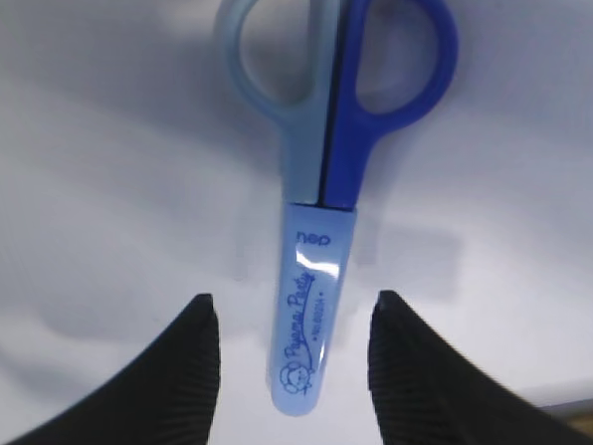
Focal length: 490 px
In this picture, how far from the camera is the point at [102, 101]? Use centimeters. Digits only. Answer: 12.2
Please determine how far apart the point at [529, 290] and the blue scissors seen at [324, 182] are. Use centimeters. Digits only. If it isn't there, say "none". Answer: 6.3
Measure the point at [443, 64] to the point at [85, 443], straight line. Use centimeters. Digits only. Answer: 10.0
